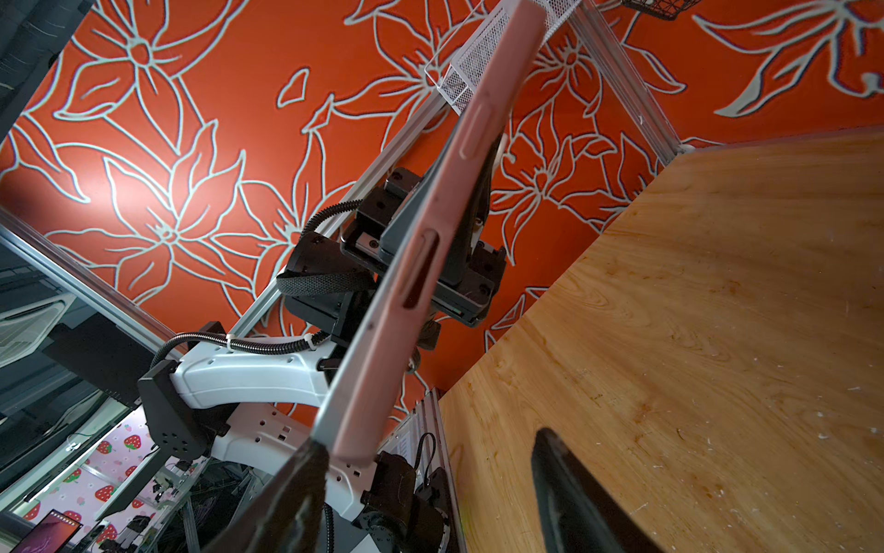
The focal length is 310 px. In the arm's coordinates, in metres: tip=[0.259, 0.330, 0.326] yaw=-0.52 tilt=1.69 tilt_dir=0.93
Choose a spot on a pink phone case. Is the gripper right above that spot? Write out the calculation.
Pink phone case: at (351, 419)
Where the gripper would land: below the image
Gap right in the image ≈ 0.000 m
Gap up in the image ≈ -0.013 m (measured in the arm's xy plane; from this camera angle, the point appears above the landing spot)
Image right, in the arm's axes = (cos(yaw), sin(yaw)) = (cos(-0.52), sin(-0.52)) = (0.868, -0.497)
Image up, in the arm's axes = (-sin(yaw), cos(yaw)) = (0.497, 0.868)
Move = gap right · image right + gap up · image up = 0.000 · (0.868, -0.497) + (-0.013) · (0.497, 0.868) = (-0.006, -0.011) m
Target = tip + move = (0.259, 0.330) + (-0.006, -0.011) = (0.253, 0.319) m
Distance to move = √((-0.006)² + (-0.011)²) = 0.013 m
Lined up (within 0.02 m)? 0.013 < 0.02, so yes
